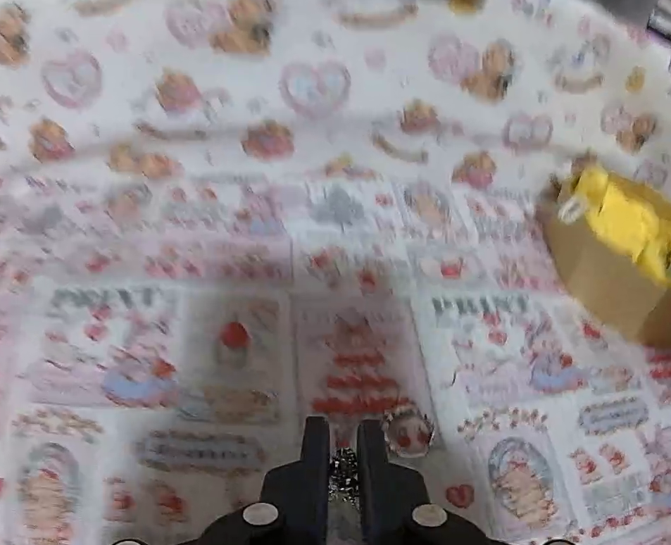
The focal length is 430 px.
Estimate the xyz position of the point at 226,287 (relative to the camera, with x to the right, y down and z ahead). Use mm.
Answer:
(-48, 6, 187)

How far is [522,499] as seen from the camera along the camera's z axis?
13.2cm

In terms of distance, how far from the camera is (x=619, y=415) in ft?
0.526

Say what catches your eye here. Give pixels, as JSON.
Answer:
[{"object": "clear faceted bead", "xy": [406, 430]}]

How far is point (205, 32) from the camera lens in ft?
0.605

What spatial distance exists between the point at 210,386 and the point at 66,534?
7.8 cm

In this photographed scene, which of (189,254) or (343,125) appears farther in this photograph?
(343,125)

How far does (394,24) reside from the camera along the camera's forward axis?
193mm

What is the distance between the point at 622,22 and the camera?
19.5cm

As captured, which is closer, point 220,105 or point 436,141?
point 220,105

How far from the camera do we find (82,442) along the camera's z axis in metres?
0.128

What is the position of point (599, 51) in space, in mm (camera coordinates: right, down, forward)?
(158, -140, 202)

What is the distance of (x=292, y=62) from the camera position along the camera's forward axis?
0.664 ft

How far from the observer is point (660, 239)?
0.781 feet

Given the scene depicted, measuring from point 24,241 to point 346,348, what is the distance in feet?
0.618

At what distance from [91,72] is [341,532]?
0.241 m

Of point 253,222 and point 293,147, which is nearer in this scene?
point 253,222

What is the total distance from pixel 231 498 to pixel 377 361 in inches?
3.12
